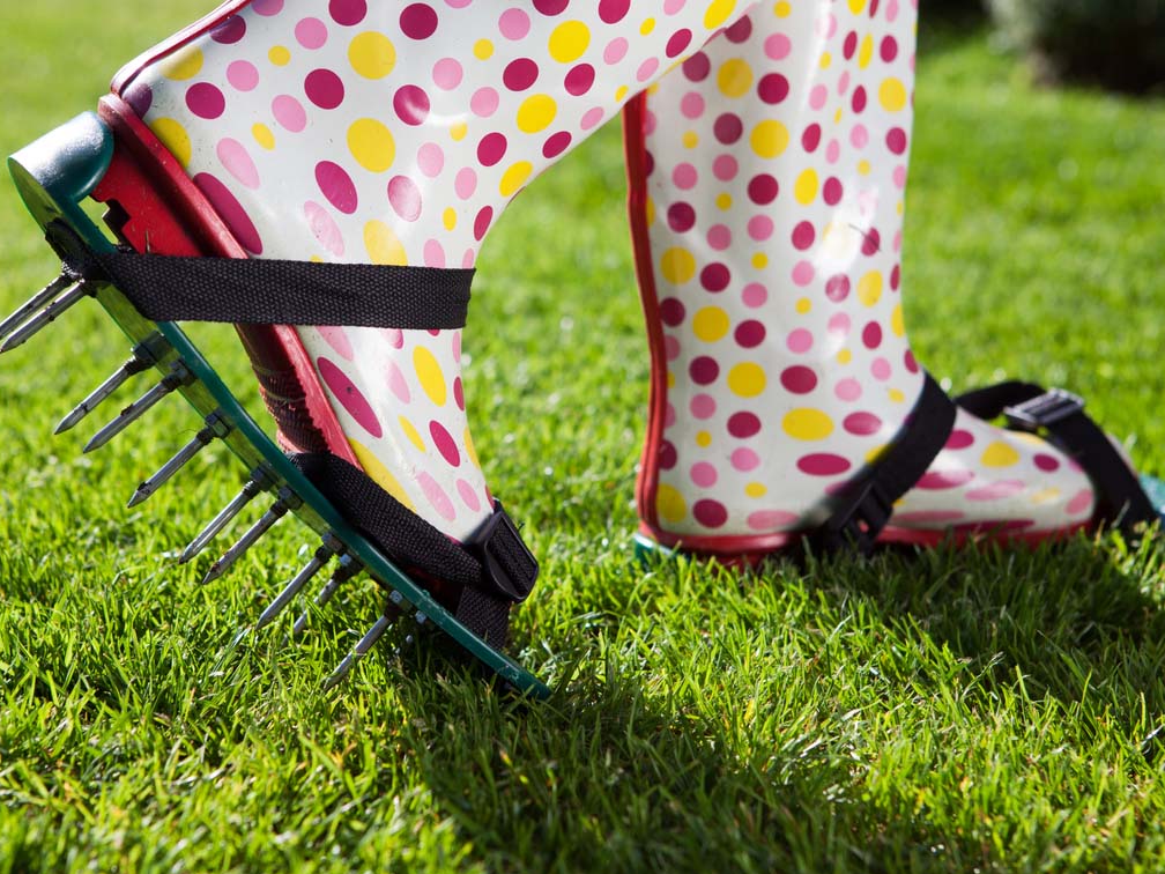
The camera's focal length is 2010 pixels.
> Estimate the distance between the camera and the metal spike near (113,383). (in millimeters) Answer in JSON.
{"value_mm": 781}
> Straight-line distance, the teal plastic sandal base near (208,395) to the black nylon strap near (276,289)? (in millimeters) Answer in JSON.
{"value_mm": 48}
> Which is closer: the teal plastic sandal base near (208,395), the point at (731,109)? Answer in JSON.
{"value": "teal plastic sandal base near (208,395)"}
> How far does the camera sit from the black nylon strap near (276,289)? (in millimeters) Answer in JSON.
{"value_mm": 760}
